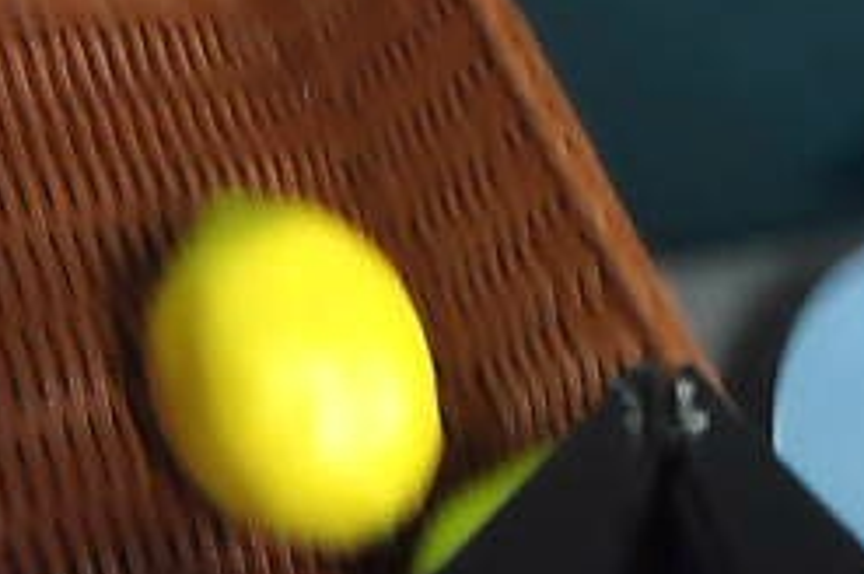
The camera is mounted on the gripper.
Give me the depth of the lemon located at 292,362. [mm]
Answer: 313 mm
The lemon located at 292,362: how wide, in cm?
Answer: 5.5 cm
